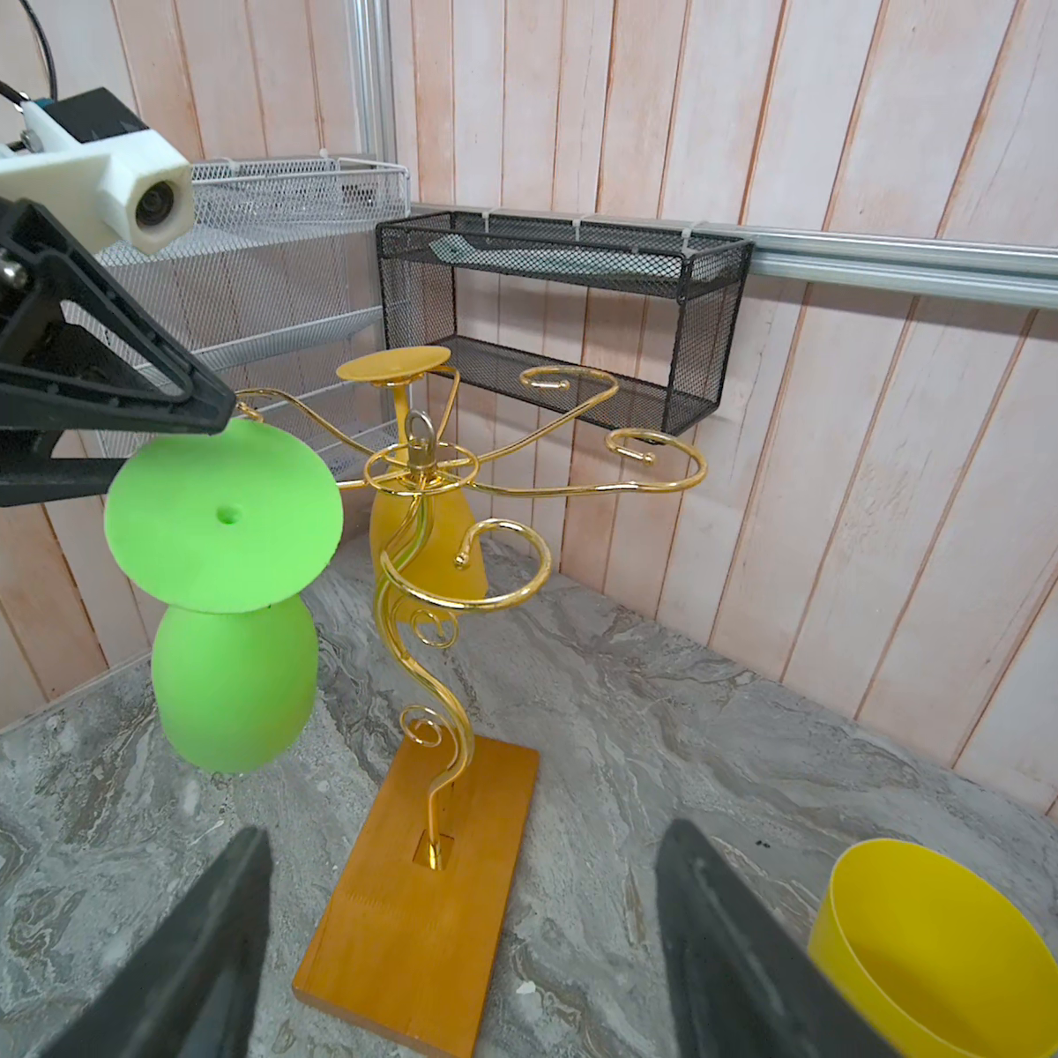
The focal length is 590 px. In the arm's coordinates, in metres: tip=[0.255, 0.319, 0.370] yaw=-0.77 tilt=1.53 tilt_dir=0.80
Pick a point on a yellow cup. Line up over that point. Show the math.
Yellow cup: at (934, 957)
Where the gripper would land: below the picture
Error right in the picture ≈ 0.224 m
Error up in the picture ≈ 0.103 m
Picture right, in the arm's axes = (cos(yaw), sin(yaw)) = (cos(-0.77), sin(-0.77)) = (0.718, -0.696)
Picture up, in the arm's axes = (-sin(yaw), cos(yaw)) = (0.696, 0.718)
Move = error right × picture right + error up × picture up = 0.224 × (0.718, -0.696) + 0.103 × (0.696, 0.718) = (0.233, -0.082) m
Goal = tip + move = (0.255, 0.319) + (0.233, -0.082) = (0.488, 0.237) m
Length of the move = √(0.233² + (-0.082)²) = 0.247 m
Already lined up (within 0.02 m)? 0.247 ≥ 0.02, so no
